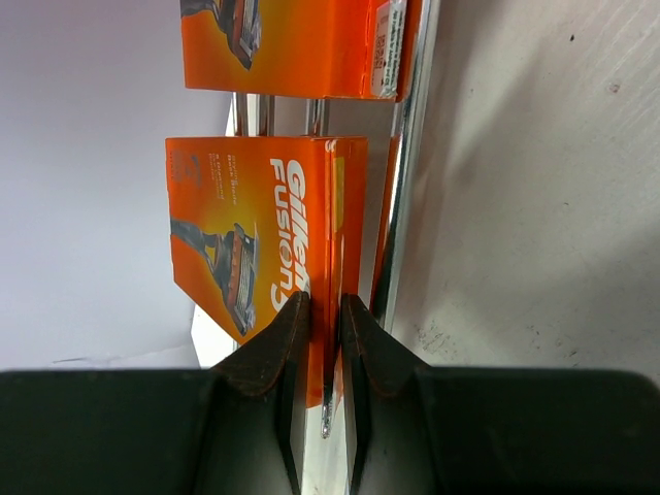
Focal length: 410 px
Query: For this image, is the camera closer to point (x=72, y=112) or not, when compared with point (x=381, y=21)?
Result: no
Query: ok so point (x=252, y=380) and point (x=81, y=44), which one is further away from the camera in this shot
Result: point (x=81, y=44)
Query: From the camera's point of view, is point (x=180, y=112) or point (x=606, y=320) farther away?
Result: point (x=180, y=112)
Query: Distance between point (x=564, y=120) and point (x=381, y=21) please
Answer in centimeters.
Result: 5.6 centimetres
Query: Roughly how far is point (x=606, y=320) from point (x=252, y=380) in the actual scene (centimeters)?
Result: 9.3 centimetres
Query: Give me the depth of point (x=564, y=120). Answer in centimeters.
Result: 10.8 centimetres
